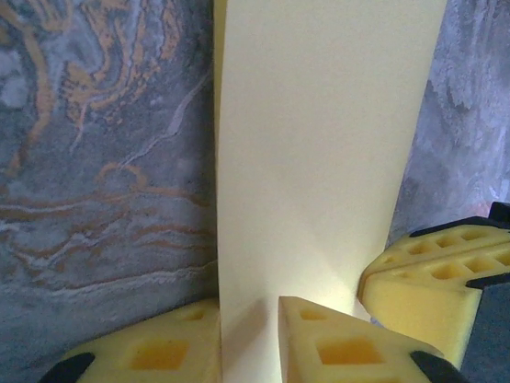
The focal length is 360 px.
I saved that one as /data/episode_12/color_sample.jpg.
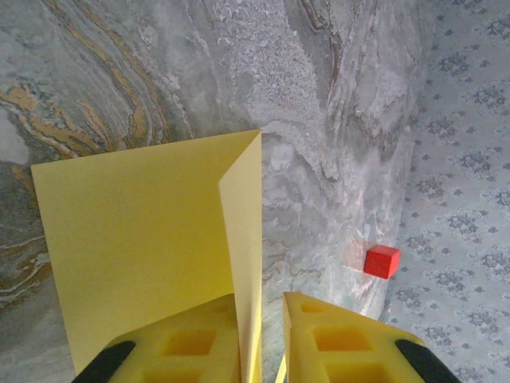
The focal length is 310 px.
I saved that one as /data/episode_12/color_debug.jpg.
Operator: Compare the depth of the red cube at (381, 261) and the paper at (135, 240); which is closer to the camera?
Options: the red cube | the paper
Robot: the paper
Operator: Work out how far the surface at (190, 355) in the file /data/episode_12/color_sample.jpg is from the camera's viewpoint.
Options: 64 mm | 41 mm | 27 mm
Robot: 64 mm
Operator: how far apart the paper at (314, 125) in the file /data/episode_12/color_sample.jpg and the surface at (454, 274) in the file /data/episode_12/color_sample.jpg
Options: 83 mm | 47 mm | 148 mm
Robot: 83 mm
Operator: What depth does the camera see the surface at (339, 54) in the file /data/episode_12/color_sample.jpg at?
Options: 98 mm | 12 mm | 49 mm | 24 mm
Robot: 98 mm
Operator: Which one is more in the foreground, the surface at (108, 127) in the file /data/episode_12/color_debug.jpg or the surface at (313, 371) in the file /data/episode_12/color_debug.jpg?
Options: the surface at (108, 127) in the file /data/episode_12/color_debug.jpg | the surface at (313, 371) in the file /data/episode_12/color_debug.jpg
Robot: the surface at (313, 371) in the file /data/episode_12/color_debug.jpg
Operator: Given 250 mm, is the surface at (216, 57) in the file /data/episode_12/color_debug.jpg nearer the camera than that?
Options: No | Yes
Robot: Yes
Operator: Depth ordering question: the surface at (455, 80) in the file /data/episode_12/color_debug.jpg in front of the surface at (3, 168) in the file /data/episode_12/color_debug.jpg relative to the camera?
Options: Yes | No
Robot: No
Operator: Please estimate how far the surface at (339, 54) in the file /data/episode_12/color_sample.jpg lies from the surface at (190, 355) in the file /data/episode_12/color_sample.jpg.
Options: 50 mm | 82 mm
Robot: 82 mm
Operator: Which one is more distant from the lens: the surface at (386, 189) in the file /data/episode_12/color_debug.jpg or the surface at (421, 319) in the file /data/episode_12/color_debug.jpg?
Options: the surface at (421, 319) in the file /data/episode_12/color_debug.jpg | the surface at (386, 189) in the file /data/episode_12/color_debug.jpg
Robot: the surface at (421, 319) in the file /data/episode_12/color_debug.jpg
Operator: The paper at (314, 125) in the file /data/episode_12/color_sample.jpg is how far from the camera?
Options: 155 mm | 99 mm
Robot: 99 mm
